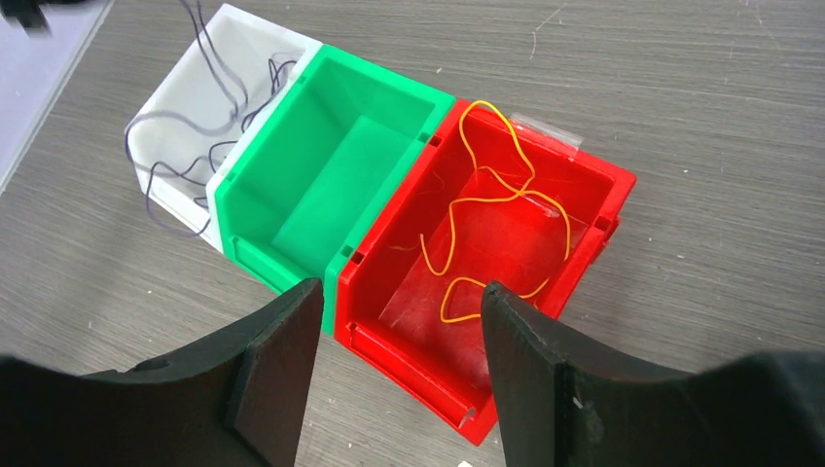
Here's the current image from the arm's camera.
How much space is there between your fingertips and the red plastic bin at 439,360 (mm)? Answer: 168
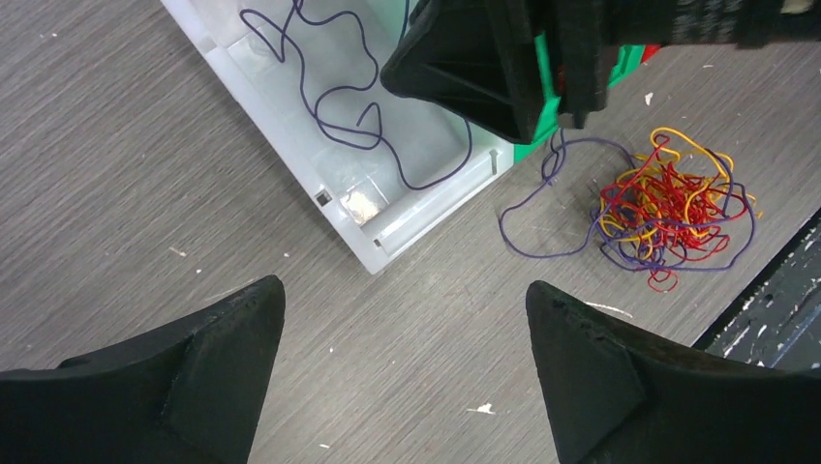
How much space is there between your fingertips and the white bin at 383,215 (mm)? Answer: 127
